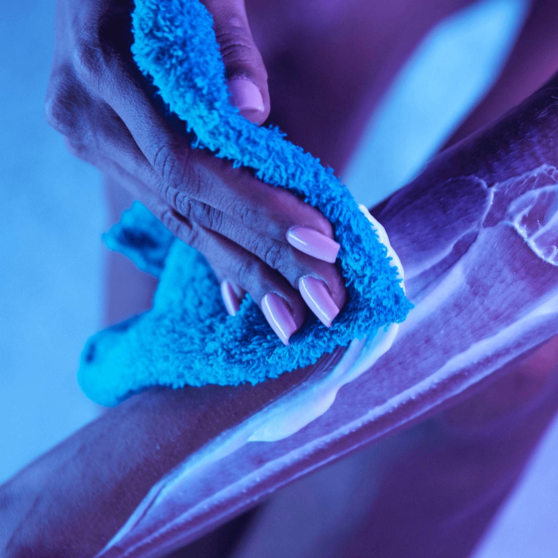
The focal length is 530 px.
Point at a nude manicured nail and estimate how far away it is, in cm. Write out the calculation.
Location: (278, 316)
Edges: (267, 293), (289, 344)
Size in the image = sqrt((289 - 267)^2 + (344 - 293)^2) = 56 px
True size ≈ 1.6 cm
Distance from the camera = focal length * true size / size in the image = 530 * 1.6 / 56 = 15.1 cm
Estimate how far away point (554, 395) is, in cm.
22.6
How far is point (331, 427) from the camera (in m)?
0.188
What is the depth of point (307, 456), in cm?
19.5
